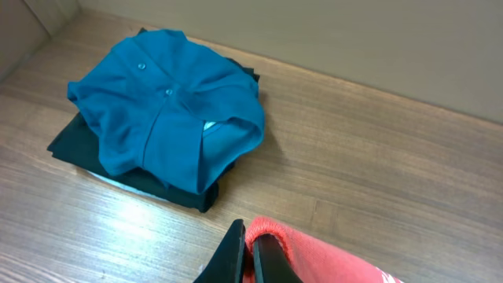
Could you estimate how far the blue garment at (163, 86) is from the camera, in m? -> 0.381m
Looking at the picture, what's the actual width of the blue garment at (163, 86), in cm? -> 23.5cm
